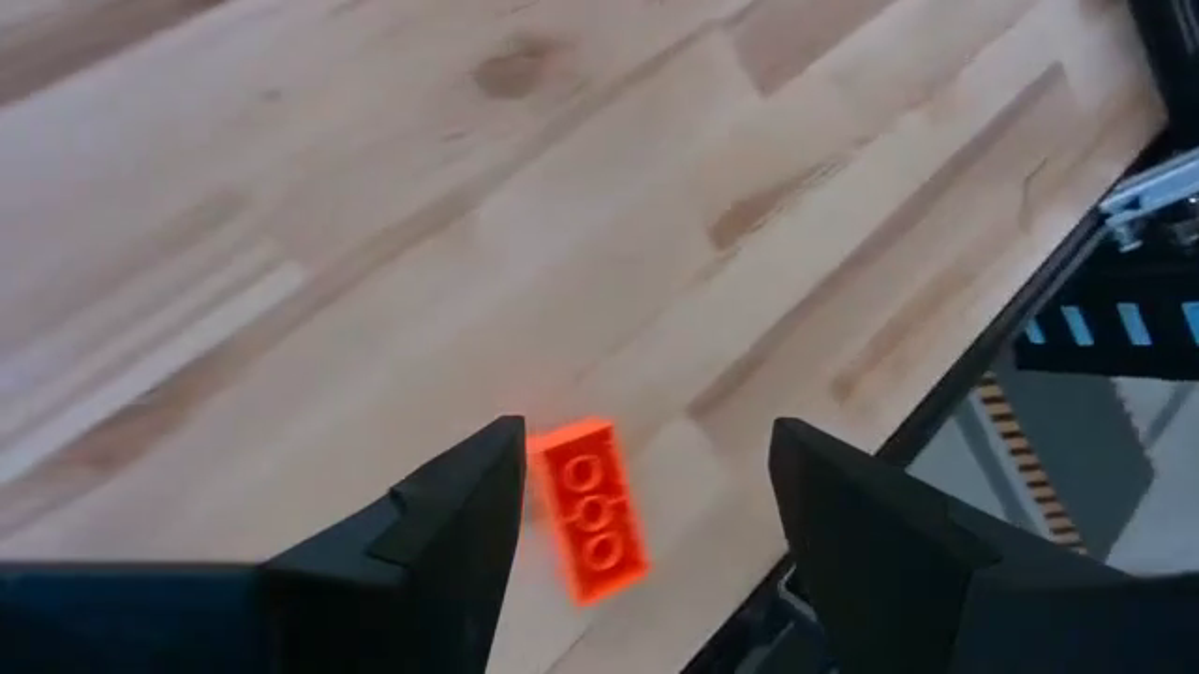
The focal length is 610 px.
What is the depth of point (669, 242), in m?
0.262
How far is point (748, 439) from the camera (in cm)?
28.0
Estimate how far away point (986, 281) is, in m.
0.345
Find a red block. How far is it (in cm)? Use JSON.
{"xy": [589, 510], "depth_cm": 22.7}
